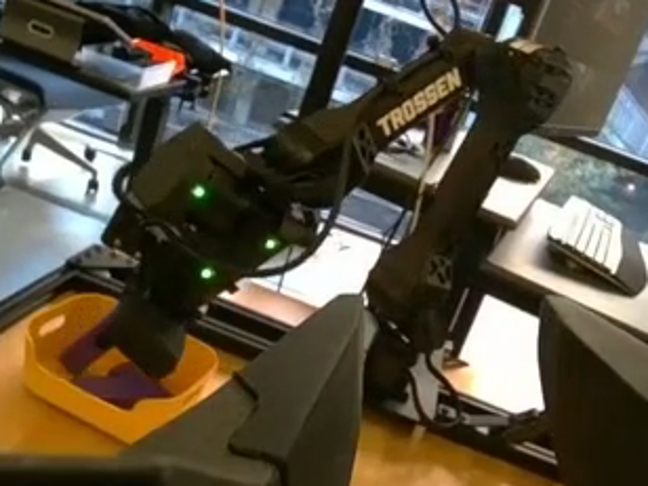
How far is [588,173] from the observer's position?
346.0 centimetres

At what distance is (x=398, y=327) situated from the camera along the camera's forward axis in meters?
0.74

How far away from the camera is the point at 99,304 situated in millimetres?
690

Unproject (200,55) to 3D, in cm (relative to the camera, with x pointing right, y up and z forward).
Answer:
(-44.7, 69.0, 252.2)

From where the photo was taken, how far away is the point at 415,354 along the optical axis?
2.418 ft

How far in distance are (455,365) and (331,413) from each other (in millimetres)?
852

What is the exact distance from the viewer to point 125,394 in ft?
2.03

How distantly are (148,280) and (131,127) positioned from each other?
3238 millimetres

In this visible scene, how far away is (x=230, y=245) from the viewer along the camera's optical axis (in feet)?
1.83

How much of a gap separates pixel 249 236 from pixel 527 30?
588 millimetres

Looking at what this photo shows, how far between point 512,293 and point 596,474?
1064 millimetres

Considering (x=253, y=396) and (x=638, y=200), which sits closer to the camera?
(x=253, y=396)

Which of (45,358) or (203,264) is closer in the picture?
(203,264)

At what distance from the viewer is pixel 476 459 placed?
72.8cm

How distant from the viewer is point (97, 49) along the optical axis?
2073 millimetres

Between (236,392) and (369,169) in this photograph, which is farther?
(369,169)

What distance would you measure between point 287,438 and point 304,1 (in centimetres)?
360.5

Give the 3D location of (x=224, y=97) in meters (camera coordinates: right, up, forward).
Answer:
(-0.521, 0.772, 3.641)

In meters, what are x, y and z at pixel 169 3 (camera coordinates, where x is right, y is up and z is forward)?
(-0.798, 1.251, 3.569)

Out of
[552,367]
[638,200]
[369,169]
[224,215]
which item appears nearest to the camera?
[552,367]

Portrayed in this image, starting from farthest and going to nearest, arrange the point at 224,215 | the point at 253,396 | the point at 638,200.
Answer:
the point at 638,200, the point at 224,215, the point at 253,396

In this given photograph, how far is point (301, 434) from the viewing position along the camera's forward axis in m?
0.07

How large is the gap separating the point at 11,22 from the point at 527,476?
1951 mm
